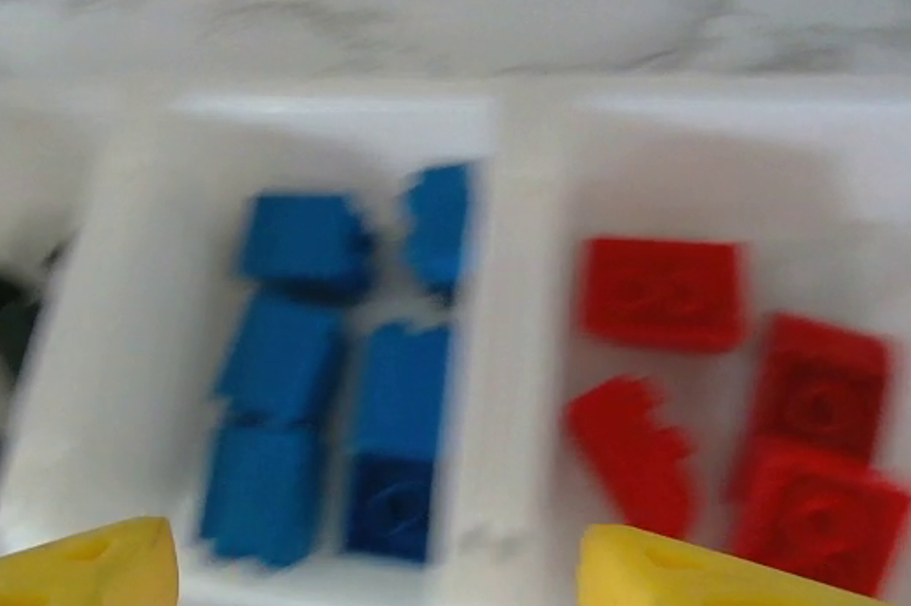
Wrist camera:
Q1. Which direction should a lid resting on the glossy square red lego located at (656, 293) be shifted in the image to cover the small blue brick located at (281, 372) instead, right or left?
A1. Left

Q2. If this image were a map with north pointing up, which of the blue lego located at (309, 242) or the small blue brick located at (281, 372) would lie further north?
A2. The blue lego

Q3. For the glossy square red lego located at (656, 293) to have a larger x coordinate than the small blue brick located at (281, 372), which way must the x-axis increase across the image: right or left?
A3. Right

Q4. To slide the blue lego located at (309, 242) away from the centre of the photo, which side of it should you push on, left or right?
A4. Right

